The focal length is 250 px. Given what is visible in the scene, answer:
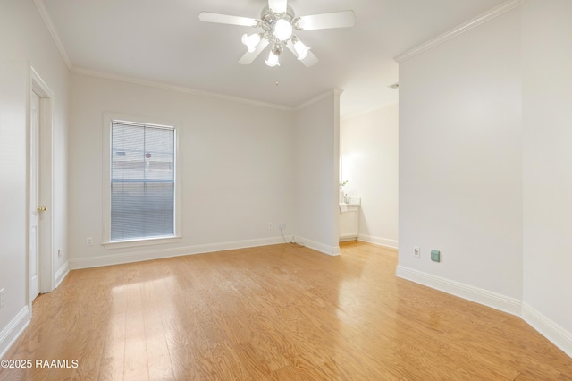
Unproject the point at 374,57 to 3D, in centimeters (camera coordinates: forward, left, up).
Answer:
(321, -114, 170)

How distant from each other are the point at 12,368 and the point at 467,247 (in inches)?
146

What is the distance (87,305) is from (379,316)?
2744mm

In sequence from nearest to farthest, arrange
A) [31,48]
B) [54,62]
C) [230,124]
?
[31,48], [54,62], [230,124]

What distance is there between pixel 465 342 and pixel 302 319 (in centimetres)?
121

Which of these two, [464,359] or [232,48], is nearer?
[464,359]

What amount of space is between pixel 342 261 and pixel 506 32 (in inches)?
127

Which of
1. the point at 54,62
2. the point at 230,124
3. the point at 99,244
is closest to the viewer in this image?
the point at 54,62

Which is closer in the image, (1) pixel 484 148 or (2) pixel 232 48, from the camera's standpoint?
(1) pixel 484 148

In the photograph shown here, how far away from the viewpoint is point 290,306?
7.88ft

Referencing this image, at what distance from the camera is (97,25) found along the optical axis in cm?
257

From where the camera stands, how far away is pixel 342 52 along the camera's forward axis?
3080mm

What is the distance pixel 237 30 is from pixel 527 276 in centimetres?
359

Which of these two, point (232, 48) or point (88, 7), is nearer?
point (88, 7)

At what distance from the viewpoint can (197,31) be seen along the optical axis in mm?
2672

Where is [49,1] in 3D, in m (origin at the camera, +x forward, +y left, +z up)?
(2.23, 2.11, 1.69)

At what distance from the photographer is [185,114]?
426 cm

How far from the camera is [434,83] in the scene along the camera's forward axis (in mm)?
2830

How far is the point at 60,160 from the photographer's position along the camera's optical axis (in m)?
3.06

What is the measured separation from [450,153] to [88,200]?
15.5 feet

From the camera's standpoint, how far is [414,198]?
3.05m

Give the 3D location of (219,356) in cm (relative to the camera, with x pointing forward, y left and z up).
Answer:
(168, 45, -111)

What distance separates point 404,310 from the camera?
2314 mm
